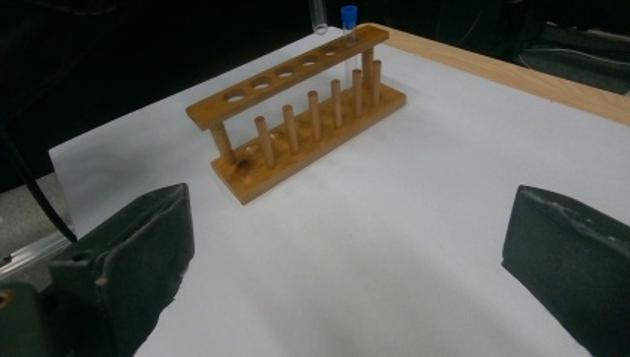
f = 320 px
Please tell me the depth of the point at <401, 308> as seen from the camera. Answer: 0.232 metres
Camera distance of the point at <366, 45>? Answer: 0.357 metres
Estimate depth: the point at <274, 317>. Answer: 0.238 metres
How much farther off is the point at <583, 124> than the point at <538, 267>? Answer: 0.269 metres
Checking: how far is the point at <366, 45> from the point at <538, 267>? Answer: 0.326 metres
